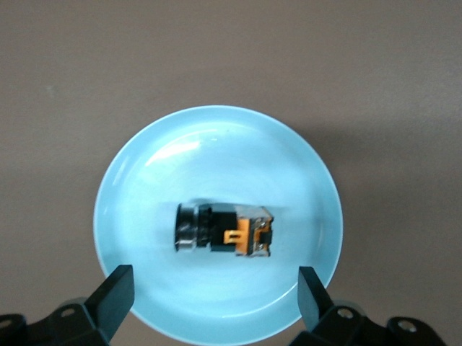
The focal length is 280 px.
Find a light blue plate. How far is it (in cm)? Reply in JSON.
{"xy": [228, 154], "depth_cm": 21.3}
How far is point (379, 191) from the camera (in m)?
0.221
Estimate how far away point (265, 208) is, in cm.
21.4
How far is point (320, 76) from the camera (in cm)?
21.2
